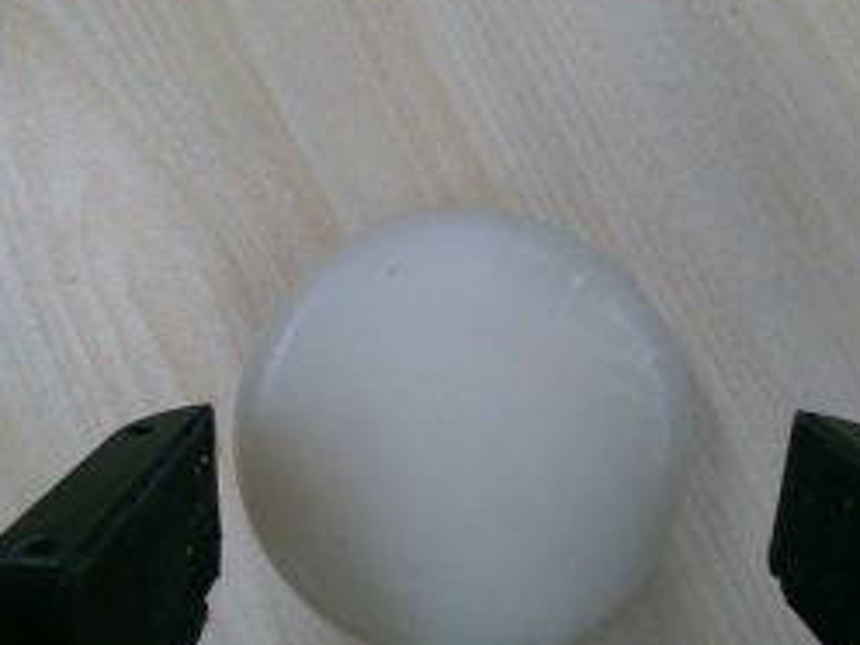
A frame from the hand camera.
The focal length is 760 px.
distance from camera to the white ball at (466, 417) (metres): 0.103
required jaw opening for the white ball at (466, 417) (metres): 0.063
